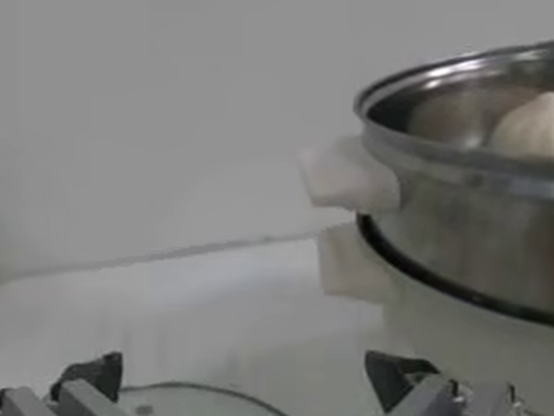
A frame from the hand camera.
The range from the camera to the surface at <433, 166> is 27.7cm.
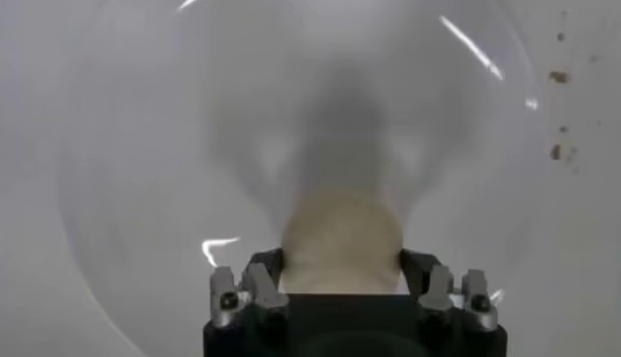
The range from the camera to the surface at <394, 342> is 13.4cm.
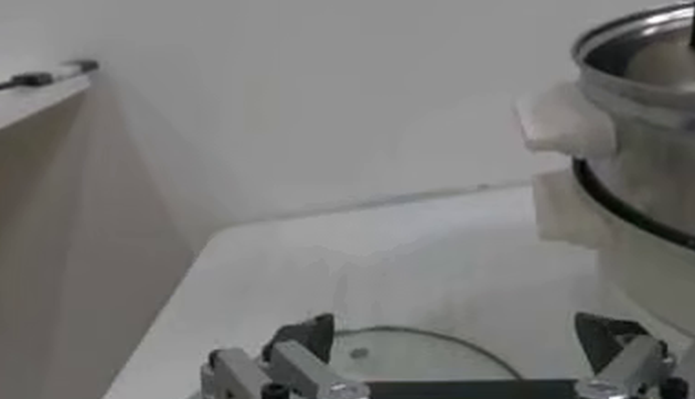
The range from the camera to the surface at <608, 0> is 60.6cm.
